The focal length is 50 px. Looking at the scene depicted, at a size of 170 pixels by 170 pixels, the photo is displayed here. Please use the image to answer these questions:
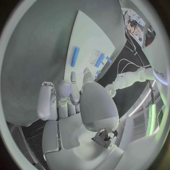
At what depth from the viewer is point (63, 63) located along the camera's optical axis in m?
0.129

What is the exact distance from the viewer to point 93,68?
0.285 meters

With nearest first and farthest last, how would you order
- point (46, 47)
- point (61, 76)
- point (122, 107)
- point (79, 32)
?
point (46, 47) < point (79, 32) < point (61, 76) < point (122, 107)

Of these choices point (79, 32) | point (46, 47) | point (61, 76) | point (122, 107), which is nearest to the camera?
point (46, 47)

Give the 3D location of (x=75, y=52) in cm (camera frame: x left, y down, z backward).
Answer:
(2.0, -6.6, -10.9)

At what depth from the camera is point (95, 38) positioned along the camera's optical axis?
0.131 metres

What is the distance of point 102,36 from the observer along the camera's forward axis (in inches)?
5.61

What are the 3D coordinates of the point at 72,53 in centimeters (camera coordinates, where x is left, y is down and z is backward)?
(3.1, -7.1, -12.4)

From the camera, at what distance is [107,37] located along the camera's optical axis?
161mm

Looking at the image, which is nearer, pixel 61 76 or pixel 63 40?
pixel 63 40

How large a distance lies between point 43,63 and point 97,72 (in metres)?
0.353

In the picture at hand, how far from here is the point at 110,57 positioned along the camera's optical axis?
0.379 metres

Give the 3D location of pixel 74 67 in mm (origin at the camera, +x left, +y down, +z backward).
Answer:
(33, -51, -174)

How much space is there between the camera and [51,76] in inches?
4.97

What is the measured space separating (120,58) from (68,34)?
0.825 m

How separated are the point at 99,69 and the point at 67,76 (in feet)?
0.910

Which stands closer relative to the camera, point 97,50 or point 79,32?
point 79,32

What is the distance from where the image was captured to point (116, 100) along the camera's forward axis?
3.392 ft

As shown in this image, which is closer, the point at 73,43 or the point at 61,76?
the point at 73,43

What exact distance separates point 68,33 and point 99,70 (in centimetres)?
34.3

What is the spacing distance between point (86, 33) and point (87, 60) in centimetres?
9.4

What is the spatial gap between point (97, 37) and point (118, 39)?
0.268 meters

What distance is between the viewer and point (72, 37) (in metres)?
0.089
